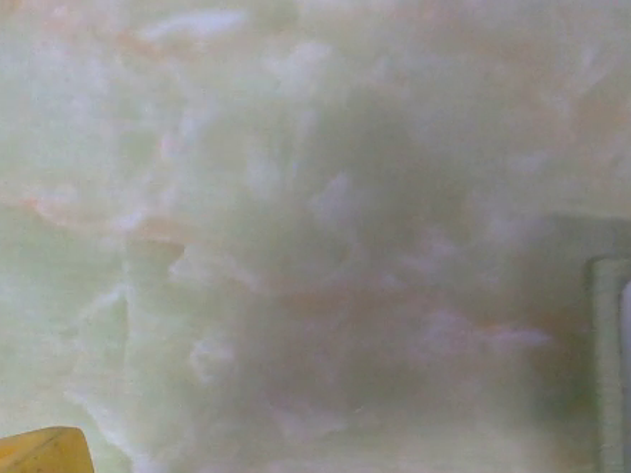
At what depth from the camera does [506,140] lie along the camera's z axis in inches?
6.07

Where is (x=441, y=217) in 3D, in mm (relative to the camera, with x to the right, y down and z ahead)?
(35, -5, 153)

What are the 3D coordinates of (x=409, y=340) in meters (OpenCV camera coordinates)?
(0.025, 0.028, 0.150)

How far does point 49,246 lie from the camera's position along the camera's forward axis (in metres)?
0.155

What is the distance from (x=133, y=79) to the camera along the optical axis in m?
0.158

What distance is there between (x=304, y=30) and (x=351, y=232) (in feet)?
0.190

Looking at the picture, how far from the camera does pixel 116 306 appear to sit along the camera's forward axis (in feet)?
0.502

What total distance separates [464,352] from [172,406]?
7.9 cm

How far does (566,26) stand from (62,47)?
0.142 m

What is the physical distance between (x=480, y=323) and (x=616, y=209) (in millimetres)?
51

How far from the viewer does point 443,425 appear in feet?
0.484

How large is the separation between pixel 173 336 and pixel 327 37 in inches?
3.62

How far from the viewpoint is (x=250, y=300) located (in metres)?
0.152

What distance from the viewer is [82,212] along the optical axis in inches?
6.12

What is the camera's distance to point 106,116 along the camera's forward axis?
0.517 feet

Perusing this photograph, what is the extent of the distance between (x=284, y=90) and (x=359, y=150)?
26 mm

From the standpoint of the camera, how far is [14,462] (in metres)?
0.078

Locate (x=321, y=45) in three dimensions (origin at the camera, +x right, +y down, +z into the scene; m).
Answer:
(0.002, -0.053, 0.158)
